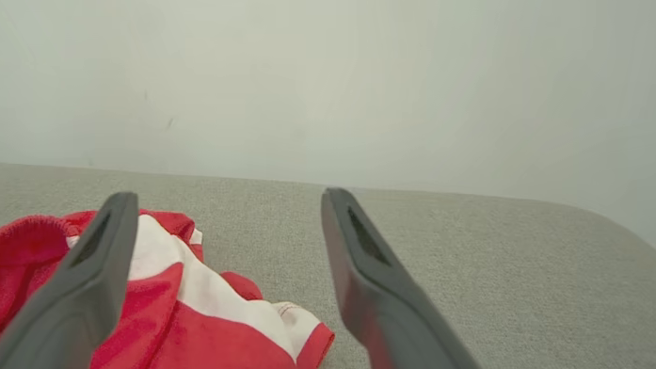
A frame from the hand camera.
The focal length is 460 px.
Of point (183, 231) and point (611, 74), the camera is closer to point (183, 231).
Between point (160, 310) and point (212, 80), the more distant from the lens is point (212, 80).
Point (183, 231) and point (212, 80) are 350 mm apart.
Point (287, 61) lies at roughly 598 mm from the camera.
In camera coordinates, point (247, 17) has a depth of 574 mm.
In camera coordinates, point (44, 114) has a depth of 592 mm.
